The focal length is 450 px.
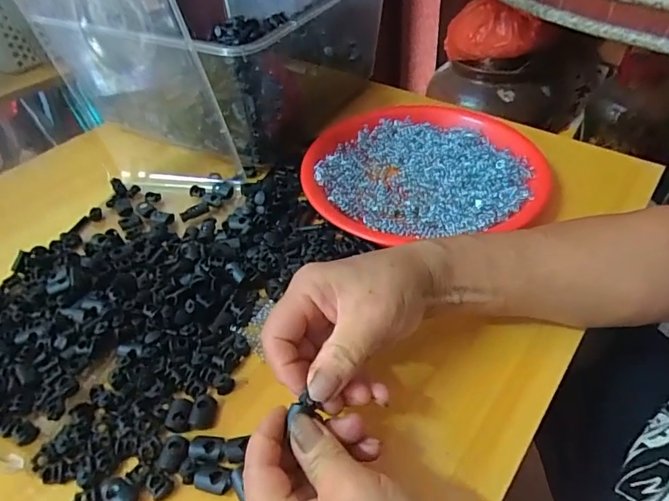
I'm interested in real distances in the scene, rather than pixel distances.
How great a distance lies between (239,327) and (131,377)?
0.261 ft

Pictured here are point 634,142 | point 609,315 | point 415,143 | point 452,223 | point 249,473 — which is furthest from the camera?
point 634,142

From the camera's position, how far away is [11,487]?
0.271 m

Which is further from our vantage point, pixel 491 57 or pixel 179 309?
pixel 491 57

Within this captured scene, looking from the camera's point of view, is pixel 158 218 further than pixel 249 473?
Yes

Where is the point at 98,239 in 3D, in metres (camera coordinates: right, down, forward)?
(-0.215, -0.010, 0.414)

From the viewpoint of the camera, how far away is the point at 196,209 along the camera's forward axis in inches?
16.83

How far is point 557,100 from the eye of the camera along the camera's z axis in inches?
48.71

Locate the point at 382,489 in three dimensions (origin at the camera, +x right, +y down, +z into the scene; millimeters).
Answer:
(21, 106, 202)

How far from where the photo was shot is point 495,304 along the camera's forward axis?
0.298 m

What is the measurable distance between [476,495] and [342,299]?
134 mm

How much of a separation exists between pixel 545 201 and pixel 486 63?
746 mm

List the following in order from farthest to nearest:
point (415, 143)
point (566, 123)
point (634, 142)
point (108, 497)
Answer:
point (566, 123)
point (634, 142)
point (415, 143)
point (108, 497)

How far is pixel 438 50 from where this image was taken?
4.121 feet

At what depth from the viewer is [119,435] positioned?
28.8 cm

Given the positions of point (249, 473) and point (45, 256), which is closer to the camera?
point (249, 473)

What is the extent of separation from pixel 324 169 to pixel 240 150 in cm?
9.2

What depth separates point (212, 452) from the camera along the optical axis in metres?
0.276

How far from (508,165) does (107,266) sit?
36.9cm

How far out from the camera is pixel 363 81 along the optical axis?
646 millimetres

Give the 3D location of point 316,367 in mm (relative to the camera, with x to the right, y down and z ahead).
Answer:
(-10, 63, 246)

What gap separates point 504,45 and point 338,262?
0.899m

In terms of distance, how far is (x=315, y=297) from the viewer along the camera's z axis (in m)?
0.259
